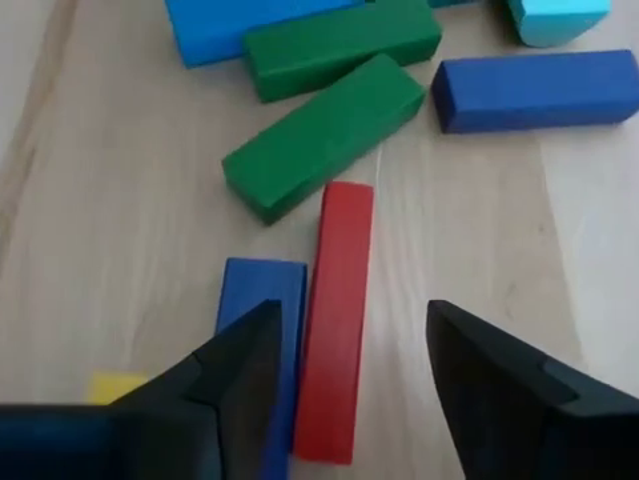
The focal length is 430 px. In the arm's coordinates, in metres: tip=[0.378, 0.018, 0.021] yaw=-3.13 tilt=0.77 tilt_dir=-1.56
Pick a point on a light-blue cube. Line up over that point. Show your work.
Light-blue cube: pixel (553, 20)
Spot straight below the gripper: (355, 321)
Error right in the picture ~ 0.083 m
Error up in the picture ~ 0.120 m
Picture right, in the arm's axes = (cos(yaw), sin(yaw)) = (cos(-3.13), sin(-3.13)) = (-1.000, -0.012)
Picture up, in the arm's axes = (-sin(yaw), cos(yaw)) = (0.012, -1.000)
Move = error right * picture right + error up * picture up = 0.083 * (-1.000, -0.012) + 0.120 * (0.012, -1.000) = (-0.082, -0.121) m
Target = tip + move = (0.378, 0.018) + (-0.082, -0.121) = (0.296, -0.103) m
Length of the move = sqrt((-0.082)**2 + (-0.121)**2) = 0.146 m
Lined up before the move (within 0.02 m)? 0.146 >= 0.02, so no
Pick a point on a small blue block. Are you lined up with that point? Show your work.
Small blue block: pixel (529, 92)
Spot straight below the gripper: (355, 321)
Error right in the picture ~ 0.067 m
Error up in the picture ~ 0.086 m
Picture right, in the arm's axes = (cos(yaw), sin(yaw)) = (cos(-3.13), sin(-3.13)) = (-1.000, -0.012)
Picture up, in the arm's axes = (-sin(yaw), cos(yaw)) = (0.012, -1.000)
Move = error right * picture right + error up * picture up = 0.067 * (-1.000, -0.012) + 0.086 * (0.012, -1.000) = (-0.066, -0.087) m
Target = tip + move = (0.378, 0.018) + (-0.066, -0.087) = (0.312, -0.069) m
Length of the move = sqrt((-0.066)**2 + (-0.087)**2) = 0.109 m
Lined up (within 0.02 m)? 0.109 >= 0.02, so no
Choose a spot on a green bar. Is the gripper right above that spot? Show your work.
Green bar: pixel (309, 146)
Spot straight below the gripper: (355, 321)
Error right in the picture ~ -0.012 m
Error up in the picture ~ 0.061 m
Picture right, in the arm's axes = (cos(yaw), sin(yaw)) = (cos(-3.13), sin(-3.13)) = (-1.000, -0.012)
Picture up, in the arm's axes = (-sin(yaw), cos(yaw)) = (0.012, -1.000)
Move = error right * picture right + error up * picture up = -0.012 * (-1.000, -0.012) + 0.061 * (0.012, -1.000) = (0.013, -0.061) m
Target = tip + move = (0.378, 0.018) + (0.013, -0.061) = (0.391, -0.043) m
Length of the move = sqrt(0.013**2 + (-0.061)**2) = 0.062 m
Lined up (within 0.02 m)? 0.062 >= 0.02, so no
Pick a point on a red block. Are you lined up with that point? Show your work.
Red block: pixel (325, 426)
Spot straight below the gripper: (355, 321)
Error right in the picture ~ -0.008 m
Error up in the picture ~ -0.026 m
Picture right, in the arm's axes = (cos(yaw), sin(yaw)) = (cos(-3.13), sin(-3.13)) = (-1.000, -0.012)
Picture up, in the arm's axes = (-sin(yaw), cos(yaw)) = (0.012, -1.000)
Move = error right * picture right + error up * picture up = -0.008 * (-1.000, -0.012) + (-0.026) * (0.012, -1.000) = (0.008, 0.026) m
Target = tip + move = (0.378, 0.018) + (0.008, 0.026) = (0.386, 0.044) m
Length of the move = sqrt(0.008**2 + 0.026**2) = 0.027 m
Lined up (within 0.02 m)? 0.027 >= 0.02, so no
